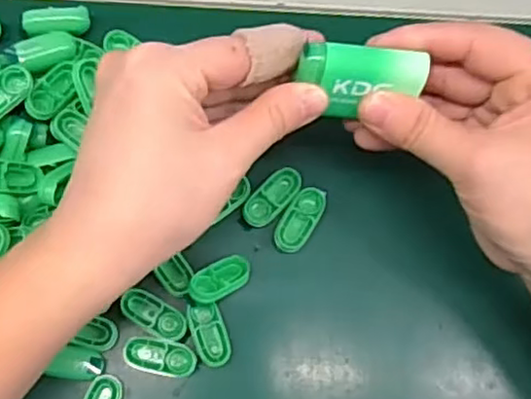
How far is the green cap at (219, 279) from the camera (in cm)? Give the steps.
Endpoints: (189, 297), (248, 262)
Actual span ≈ 3.3 cm
Span in pixels = √((248 - 189)² + (297 - 262)²) = 69 px
Focal length ≈ 650 px
Depth = focal length × actual span / span in pixels = 650 × 3.3 / 69 = 31.1 cm
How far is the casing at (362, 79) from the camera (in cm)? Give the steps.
Endpoints: (292, 75), (423, 89)
Actual span ≈ 5.4 cm
Span in pixels = √((423 - 292)² + (89 - 75)²) = 132 px
Depth = focal length × actual span / span in pixels = 650 × 5.4 / 132 = 26.6 cm
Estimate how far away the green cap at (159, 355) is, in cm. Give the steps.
Endpoints: (123, 348), (197, 366)
Actual span ≈ 3.6 cm
Span in pixels = √((197 - 123)² + (366 - 348)²) = 76 px
Depth = focal length × actual span / span in pixels = 650 × 3.6 / 76 = 30.8 cm
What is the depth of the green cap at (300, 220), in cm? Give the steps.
Endpoints: (319, 189), (281, 252)
Actual span ≈ 3.6 cm
Span in pixels = √((319 - 281)² + (252 - 189)²) = 74 px
Depth = focal length × actual span / span in pixels = 650 × 3.6 / 74 = 31.6 cm
